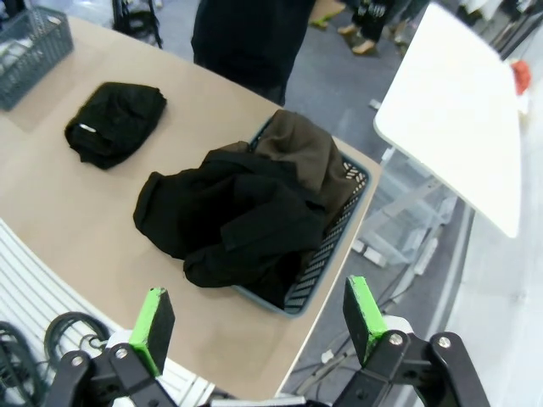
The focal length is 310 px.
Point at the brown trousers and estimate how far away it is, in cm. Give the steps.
Location: (301, 153)
Edges: (269, 120), (347, 199)
Apparent size = sqrt((347 - 269)**2 + (199 - 120)**2) = 111 px
True size ~ 19.2 cm
Depth = focal length * true size / apparent size = 310 * 19.2 / 111 = 53.6 cm
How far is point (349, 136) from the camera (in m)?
1.859
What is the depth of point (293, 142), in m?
0.503
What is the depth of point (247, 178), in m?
0.399
